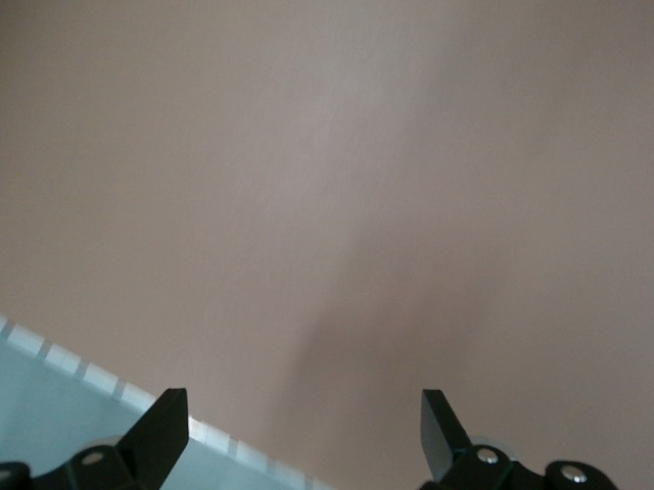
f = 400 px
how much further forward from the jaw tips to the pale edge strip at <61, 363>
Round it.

7in

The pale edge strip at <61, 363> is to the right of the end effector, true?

No

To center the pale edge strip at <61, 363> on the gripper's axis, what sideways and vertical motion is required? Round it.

Left 9in, then down 2in

